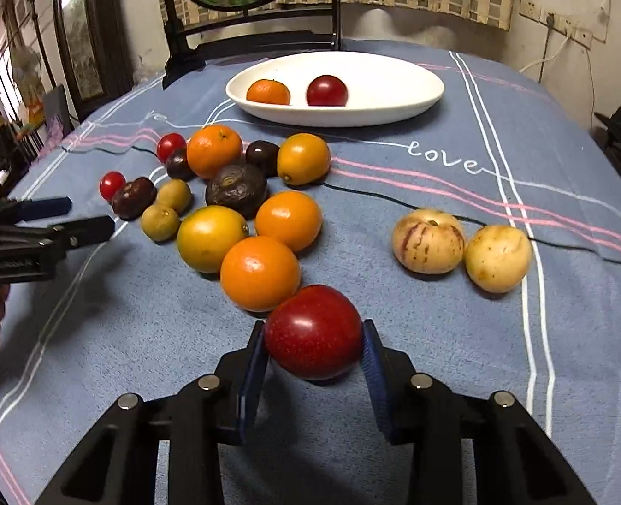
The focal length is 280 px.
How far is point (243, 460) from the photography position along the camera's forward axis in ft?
0.308

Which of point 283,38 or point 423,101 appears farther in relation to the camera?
point 283,38

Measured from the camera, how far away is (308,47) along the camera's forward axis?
419 mm

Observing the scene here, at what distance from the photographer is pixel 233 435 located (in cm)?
6.0

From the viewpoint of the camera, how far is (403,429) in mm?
60

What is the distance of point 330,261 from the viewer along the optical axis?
0.160 meters

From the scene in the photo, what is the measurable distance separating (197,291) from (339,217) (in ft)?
0.321

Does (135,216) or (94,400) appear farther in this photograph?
(135,216)

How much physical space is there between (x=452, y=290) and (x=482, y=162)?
14.2 centimetres

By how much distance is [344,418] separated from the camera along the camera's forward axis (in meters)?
0.105

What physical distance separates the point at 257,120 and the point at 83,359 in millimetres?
271

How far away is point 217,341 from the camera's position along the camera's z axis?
5.17 inches

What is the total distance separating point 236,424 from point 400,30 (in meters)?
1.191

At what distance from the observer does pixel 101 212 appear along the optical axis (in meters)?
0.211

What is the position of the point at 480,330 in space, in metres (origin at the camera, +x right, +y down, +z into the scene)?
(0.088, 0.040, 0.124)

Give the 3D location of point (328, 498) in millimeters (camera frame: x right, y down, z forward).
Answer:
(7, 99, 82)

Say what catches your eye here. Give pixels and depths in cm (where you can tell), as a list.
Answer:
- dish [389,108]: 20.8 cm
- red plum [316,331]: 9.7 cm
- dark mirror stand [246,38]

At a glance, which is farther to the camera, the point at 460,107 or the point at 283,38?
the point at 283,38
